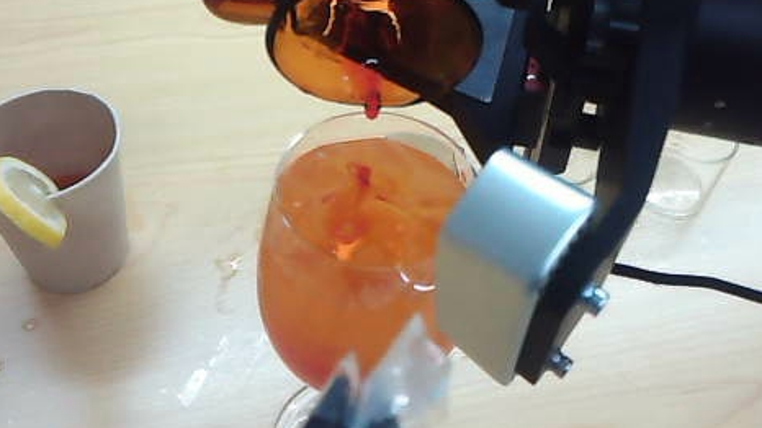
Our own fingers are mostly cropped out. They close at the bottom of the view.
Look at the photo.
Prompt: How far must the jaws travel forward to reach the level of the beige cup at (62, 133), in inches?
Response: 10.9 in ahead.

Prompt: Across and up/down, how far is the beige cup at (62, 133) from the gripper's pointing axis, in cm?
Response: Move 18.9 cm left and 12.5 cm down.

